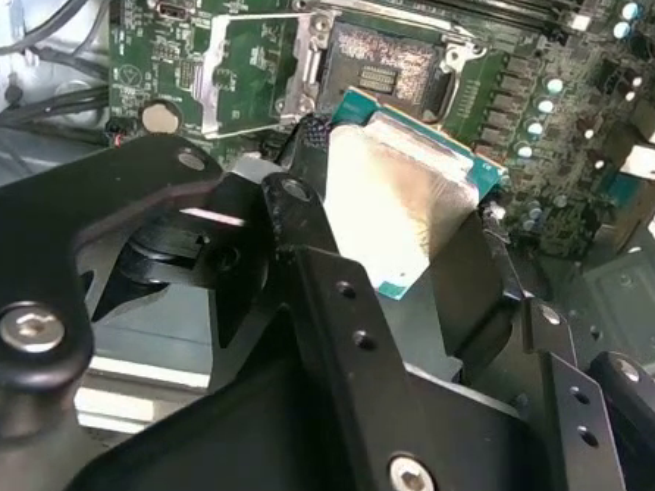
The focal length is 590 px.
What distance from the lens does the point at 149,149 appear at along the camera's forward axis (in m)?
0.100

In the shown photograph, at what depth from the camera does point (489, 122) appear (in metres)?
0.318

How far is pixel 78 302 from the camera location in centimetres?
6.7

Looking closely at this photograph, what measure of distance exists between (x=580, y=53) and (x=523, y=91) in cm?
3.4

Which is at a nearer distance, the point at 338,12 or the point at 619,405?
the point at 619,405

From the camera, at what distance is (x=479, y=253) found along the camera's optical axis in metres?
0.137

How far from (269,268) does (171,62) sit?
0.819 feet

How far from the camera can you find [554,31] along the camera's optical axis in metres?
0.281

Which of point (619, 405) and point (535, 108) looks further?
point (535, 108)

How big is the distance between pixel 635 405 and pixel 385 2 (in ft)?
0.788

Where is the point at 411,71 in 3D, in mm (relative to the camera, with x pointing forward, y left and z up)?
(305, -45, 92)

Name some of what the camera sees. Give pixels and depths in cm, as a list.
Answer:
- cpu cover [245, 71]: 31.5 cm

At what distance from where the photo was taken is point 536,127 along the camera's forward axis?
1.032ft

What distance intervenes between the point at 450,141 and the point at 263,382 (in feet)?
0.288

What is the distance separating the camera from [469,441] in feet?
0.262

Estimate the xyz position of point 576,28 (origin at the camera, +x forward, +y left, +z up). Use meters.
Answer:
(0.271, -0.120, 0.104)

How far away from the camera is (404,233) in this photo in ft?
0.502
